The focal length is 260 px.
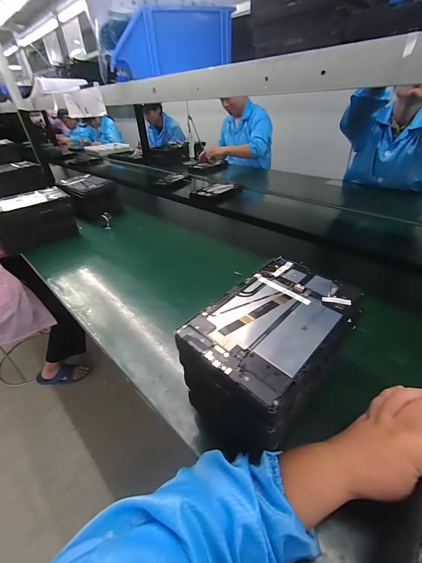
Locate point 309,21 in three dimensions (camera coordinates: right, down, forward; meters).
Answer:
(0.160, -0.422, 0.419)

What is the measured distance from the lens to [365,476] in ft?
0.854

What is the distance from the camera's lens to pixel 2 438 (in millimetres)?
1027

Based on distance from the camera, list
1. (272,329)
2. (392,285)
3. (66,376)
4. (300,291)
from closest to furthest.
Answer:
1. (272,329)
2. (300,291)
3. (392,285)
4. (66,376)

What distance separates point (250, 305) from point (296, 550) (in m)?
0.252

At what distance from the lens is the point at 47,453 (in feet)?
3.304

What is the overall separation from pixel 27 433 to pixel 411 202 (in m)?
1.954

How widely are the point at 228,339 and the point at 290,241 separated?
3.523ft

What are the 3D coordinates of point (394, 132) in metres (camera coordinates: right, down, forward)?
(0.789, -0.642, 1.112)

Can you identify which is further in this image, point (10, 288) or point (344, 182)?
point (344, 182)

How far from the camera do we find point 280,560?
0.237 meters

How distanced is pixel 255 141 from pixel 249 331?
5.730 ft

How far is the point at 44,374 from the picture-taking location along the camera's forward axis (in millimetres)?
1274

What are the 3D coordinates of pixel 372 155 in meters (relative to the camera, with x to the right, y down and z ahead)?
(0.744, -0.579, 1.187)

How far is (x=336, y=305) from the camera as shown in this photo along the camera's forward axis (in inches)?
13.82

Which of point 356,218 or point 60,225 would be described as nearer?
point 60,225

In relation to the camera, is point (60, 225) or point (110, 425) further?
point (110, 425)

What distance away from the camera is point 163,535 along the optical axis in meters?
0.232

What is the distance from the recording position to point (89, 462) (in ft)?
3.317

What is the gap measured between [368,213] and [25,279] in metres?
1.653

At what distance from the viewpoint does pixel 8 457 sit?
983 millimetres

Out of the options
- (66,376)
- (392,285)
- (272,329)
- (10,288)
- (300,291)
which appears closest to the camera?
(272,329)

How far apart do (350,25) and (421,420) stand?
545mm
